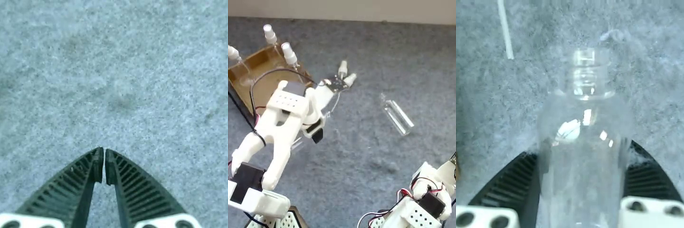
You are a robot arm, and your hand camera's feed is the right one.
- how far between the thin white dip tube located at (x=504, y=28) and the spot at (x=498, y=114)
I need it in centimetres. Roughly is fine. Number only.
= 6
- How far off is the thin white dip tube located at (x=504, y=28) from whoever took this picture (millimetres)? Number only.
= 138
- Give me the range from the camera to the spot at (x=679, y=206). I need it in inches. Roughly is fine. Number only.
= 3
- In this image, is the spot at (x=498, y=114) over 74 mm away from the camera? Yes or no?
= yes
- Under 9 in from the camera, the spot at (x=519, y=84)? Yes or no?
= yes
